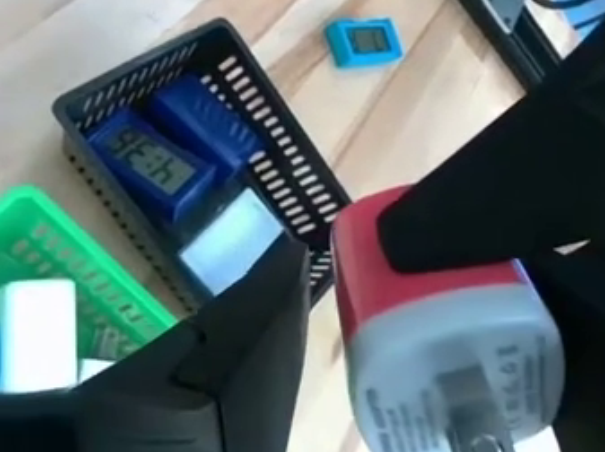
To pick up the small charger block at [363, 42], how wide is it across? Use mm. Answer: Roughly 37 mm.
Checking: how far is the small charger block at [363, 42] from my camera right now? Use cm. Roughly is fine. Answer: 46 cm or so.
